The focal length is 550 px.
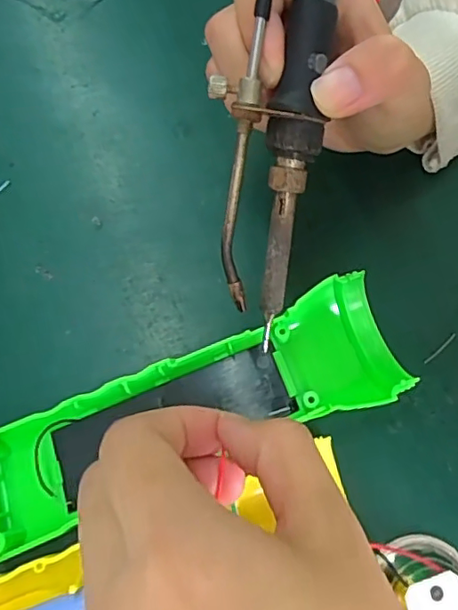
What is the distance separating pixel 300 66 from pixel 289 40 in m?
0.01

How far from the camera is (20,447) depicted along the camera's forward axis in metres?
0.23

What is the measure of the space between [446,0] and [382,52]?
0.13 meters

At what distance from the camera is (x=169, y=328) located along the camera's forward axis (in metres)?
0.25

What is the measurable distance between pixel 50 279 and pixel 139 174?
0.214 ft

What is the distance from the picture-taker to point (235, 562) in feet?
0.43

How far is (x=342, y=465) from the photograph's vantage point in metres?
0.23

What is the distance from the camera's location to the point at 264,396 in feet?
0.76

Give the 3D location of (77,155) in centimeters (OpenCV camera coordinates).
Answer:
(-7.6, -7.8, 27.6)

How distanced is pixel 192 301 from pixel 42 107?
0.449 ft

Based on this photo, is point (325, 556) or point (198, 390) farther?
point (198, 390)

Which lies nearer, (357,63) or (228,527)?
(228,527)

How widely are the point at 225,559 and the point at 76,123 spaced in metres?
0.23

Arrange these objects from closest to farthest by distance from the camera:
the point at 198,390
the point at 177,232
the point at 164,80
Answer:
the point at 198,390 < the point at 177,232 < the point at 164,80

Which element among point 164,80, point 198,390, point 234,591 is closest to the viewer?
point 234,591

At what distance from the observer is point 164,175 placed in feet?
0.90

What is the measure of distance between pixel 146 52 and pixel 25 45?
0.07 meters

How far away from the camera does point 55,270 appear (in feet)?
0.85

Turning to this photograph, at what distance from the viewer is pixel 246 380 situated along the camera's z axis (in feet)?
0.77

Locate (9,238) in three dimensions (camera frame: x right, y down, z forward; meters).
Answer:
(-0.101, -0.033, 0.263)

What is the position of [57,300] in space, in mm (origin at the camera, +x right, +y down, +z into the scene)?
(-75, -5, 255)

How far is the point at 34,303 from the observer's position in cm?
25.5

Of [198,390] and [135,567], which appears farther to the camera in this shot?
[198,390]
